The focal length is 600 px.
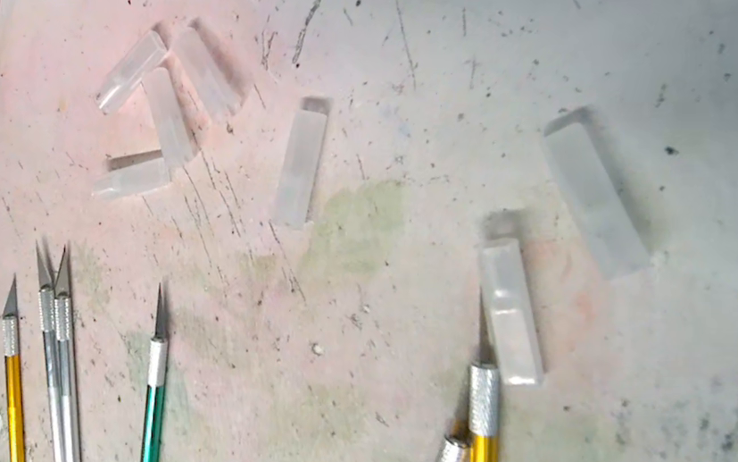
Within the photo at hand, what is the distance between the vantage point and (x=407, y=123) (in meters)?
0.214

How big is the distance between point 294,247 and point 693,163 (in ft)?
0.403

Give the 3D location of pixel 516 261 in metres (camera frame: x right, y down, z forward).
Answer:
(0.040, 0.008, 0.196)

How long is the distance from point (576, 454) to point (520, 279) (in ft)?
0.169

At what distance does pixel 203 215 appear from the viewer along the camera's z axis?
251 mm

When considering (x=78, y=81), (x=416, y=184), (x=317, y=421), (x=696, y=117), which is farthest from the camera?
(x=78, y=81)

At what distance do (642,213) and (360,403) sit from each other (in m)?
0.106

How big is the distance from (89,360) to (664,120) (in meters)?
0.256

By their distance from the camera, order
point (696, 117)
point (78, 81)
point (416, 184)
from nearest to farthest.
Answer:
point (696, 117)
point (416, 184)
point (78, 81)

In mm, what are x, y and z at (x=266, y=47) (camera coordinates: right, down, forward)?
(-40, -67, 231)

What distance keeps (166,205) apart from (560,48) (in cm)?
16.2

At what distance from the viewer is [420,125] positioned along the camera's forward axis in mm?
212

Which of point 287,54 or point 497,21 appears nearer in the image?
point 497,21

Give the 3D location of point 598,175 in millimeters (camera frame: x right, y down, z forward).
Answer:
(60, -15, 192)

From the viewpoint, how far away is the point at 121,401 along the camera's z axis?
280 millimetres

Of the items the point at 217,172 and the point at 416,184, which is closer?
the point at 416,184

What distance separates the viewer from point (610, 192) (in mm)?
191

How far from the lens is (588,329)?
200mm

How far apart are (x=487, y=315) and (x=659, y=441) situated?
5.2 cm

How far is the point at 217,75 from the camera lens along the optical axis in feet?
0.774

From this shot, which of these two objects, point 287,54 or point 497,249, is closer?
point 497,249

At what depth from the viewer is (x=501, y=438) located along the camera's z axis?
212mm

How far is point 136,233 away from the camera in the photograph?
267mm
